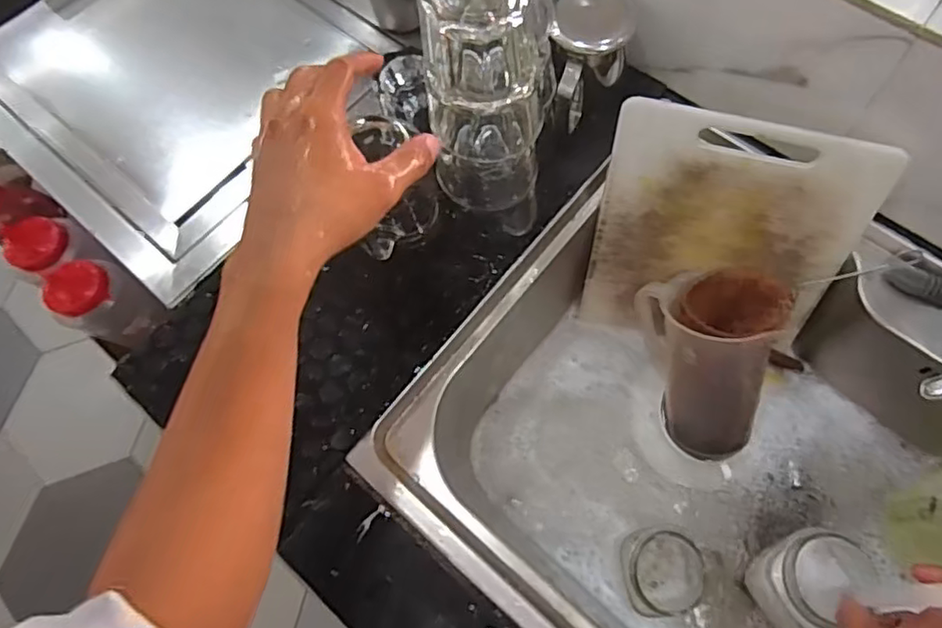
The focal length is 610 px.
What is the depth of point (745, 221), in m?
0.630
